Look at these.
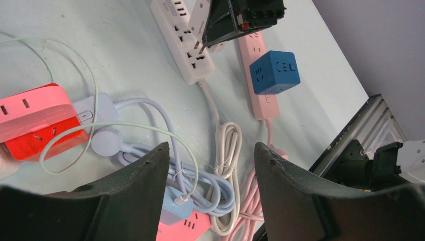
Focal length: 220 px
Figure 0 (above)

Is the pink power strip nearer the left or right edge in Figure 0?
left
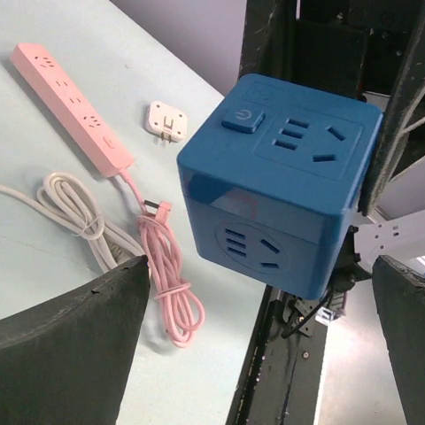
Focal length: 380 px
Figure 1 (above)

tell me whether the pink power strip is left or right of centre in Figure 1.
left
